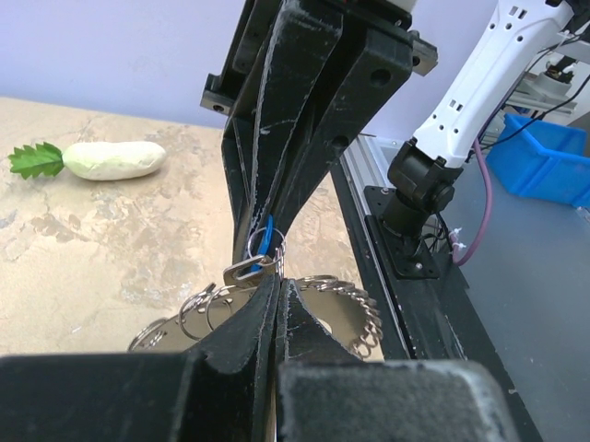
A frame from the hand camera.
Input: What's the camera depth reading for the white radish? Measure in cm. Reply in plain English.
Output: In this image, the depth of the white radish is roughly 47.2 cm.
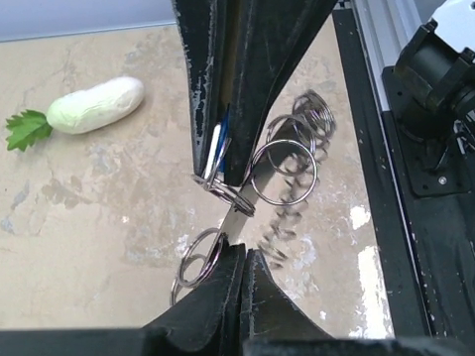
Input: What's the camera depth reading for the white radish? Measure in cm. Reply in plain English.
Output: In this image, the depth of the white radish is roughly 49.5 cm.
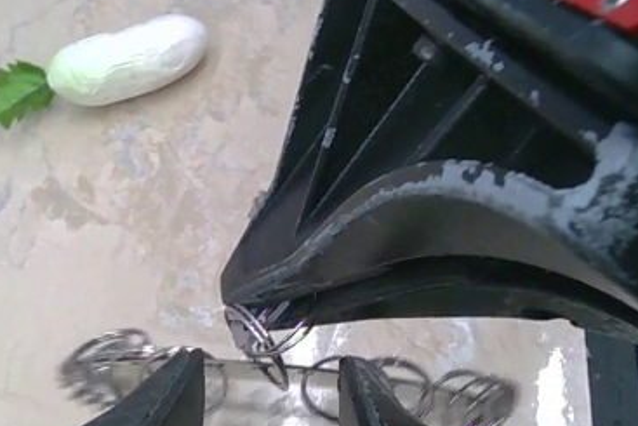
Input: What's the camera depth reading for the white radish? Measure in cm. Reply in plain English.
Output: In this image, the depth of the white radish is roughly 52.0 cm.
